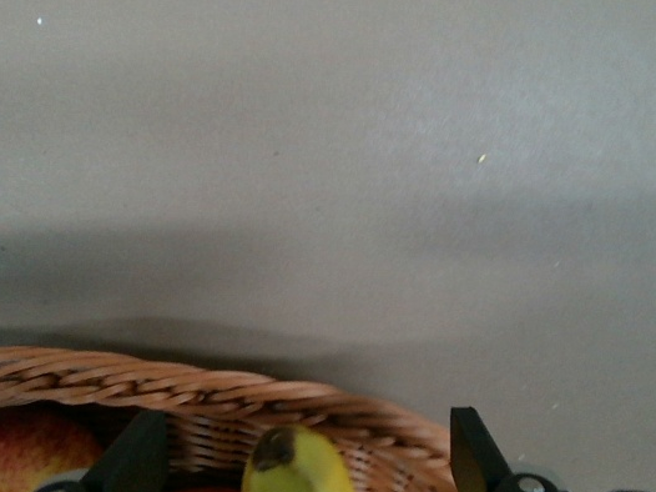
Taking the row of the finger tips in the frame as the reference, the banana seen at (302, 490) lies below it.
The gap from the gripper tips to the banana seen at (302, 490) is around 26 millimetres.
